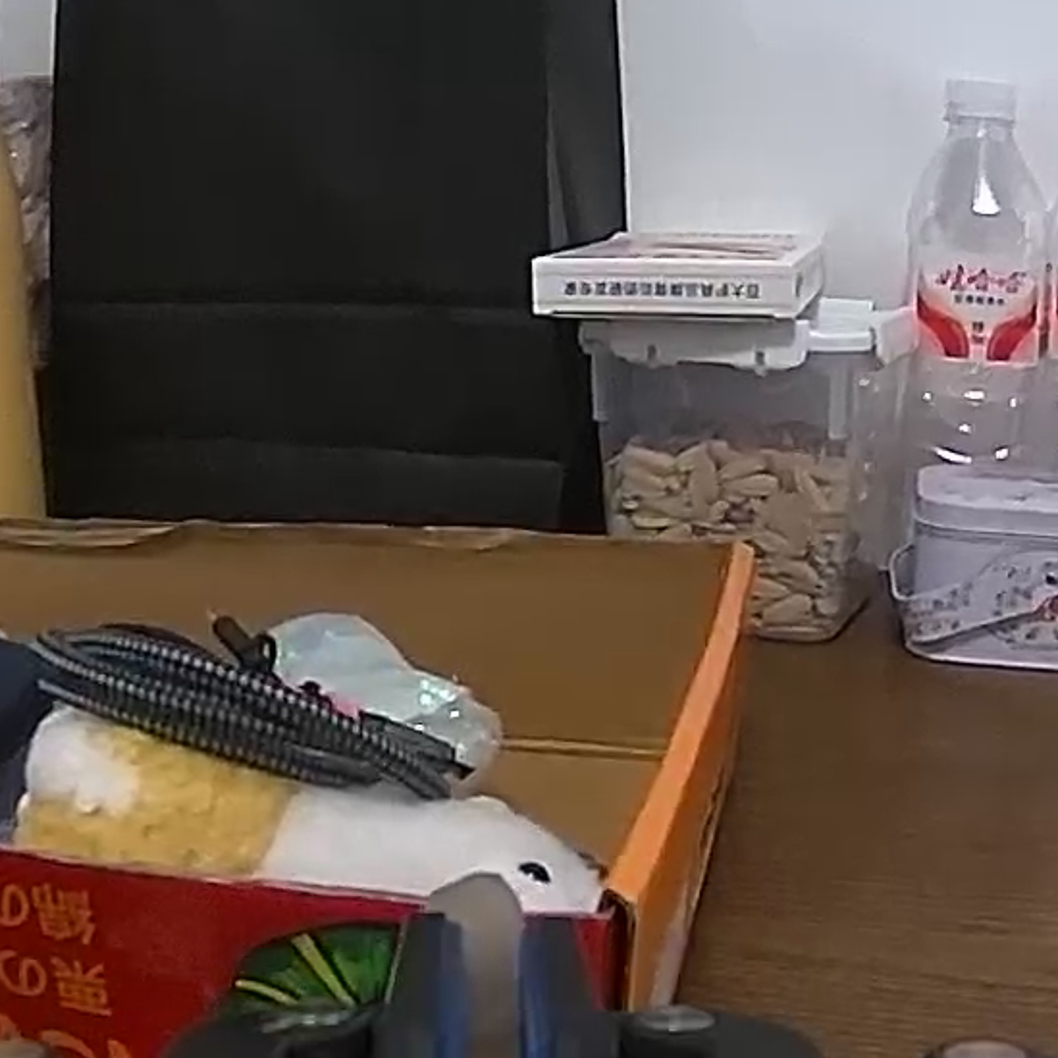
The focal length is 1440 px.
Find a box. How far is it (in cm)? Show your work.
Location: (735, 426)
Edge pixels: (605, 488), (892, 463)
Apparent size = √((892 - 605)² + (488 - 463)²) = 288 px
True size ≈ 11.6 cm
Depth = focal length × true size / apparent size = 1440 × 11.6 / 288 = 58.0 cm
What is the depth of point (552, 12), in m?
0.53
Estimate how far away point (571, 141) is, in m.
0.57
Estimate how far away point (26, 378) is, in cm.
58.5
